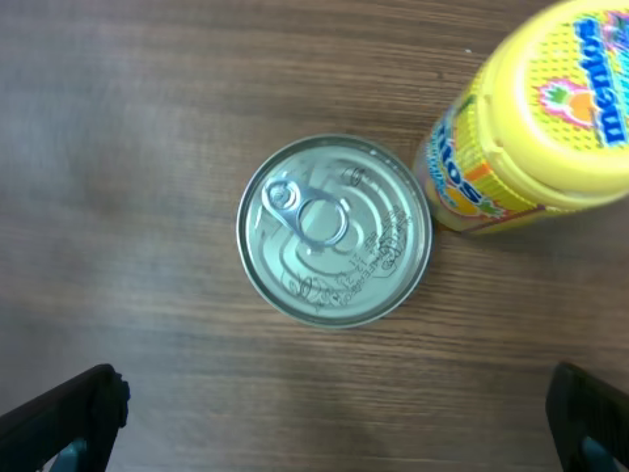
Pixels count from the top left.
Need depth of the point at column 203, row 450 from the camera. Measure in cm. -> That's 18.5 centimetres.
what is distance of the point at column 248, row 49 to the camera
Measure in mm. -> That's 209 millimetres.
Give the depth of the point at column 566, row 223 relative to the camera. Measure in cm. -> 20.5 centimetres or so.
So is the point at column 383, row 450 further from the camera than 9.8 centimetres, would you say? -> Yes.
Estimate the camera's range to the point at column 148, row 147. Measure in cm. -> Roughly 20.1 centimetres.
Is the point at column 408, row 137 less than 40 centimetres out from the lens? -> Yes.
